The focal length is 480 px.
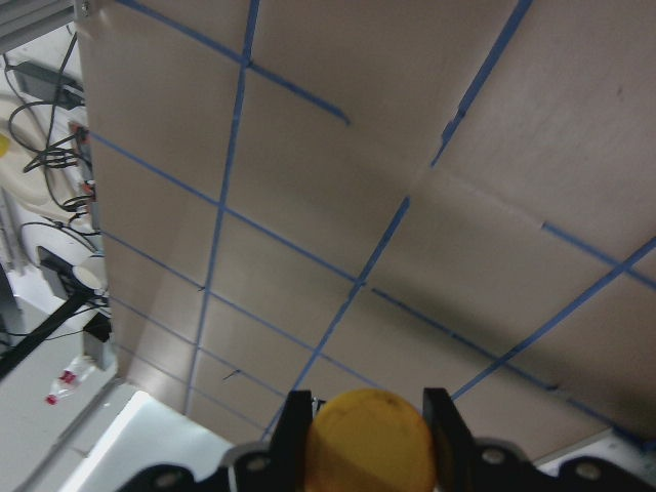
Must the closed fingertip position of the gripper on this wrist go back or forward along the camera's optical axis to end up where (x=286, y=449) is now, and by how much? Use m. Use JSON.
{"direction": "back", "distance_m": 0.040}

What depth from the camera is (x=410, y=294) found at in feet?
2.261

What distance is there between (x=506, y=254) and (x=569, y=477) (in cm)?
49.9

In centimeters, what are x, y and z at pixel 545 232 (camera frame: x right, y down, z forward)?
(24.0, -1.6, 53.1)

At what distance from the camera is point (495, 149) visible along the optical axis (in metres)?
0.490

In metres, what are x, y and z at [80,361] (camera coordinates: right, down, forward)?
(-0.755, 0.349, 1.439)

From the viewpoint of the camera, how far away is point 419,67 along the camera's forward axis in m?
0.464

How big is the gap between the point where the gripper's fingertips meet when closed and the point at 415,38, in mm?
389

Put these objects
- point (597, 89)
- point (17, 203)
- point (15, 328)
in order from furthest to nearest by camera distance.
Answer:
point (15, 328), point (17, 203), point (597, 89)

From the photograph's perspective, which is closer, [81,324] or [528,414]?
[528,414]

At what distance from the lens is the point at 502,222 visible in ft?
1.790

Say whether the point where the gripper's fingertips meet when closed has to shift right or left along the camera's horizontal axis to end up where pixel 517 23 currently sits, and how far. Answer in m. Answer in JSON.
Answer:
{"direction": "right", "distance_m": 0.148}

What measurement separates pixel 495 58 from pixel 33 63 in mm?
821

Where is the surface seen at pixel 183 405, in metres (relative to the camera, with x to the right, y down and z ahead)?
(-0.426, 0.465, 1.390)

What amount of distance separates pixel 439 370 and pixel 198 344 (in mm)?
565

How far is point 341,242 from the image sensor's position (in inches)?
26.44

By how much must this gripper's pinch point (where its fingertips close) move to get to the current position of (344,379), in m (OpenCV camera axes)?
(0.017, 0.202, 0.766)

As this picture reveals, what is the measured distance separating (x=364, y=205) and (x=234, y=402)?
0.824 meters

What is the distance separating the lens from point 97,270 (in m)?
1.069

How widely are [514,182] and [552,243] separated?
90mm

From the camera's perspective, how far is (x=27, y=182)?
1007mm

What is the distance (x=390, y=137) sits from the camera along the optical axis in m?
0.530

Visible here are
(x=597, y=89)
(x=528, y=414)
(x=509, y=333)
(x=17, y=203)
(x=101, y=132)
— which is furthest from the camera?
(x=17, y=203)

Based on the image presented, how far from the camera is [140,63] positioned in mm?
598

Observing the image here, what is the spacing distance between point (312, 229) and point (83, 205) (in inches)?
22.10

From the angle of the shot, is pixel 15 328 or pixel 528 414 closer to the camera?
pixel 528 414

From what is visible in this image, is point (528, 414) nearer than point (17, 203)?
Yes
